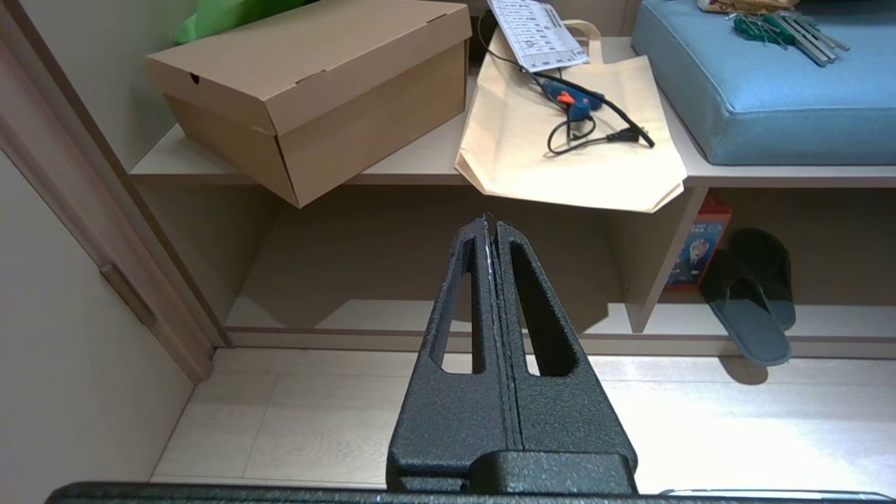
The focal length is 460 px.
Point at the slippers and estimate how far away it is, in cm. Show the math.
Location: (752, 311)
Edges: (711, 262), (781, 363)
Apparent size = sqrt((781 - 711)^2 + (363 - 262)^2) = 123 px
True size: about 21.9 cm
Distance = focal length * true size / apparent size = 460 * 21.9 / 123 = 81.9 cm
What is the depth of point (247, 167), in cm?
60.8
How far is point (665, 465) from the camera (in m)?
0.76
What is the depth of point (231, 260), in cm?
92.2
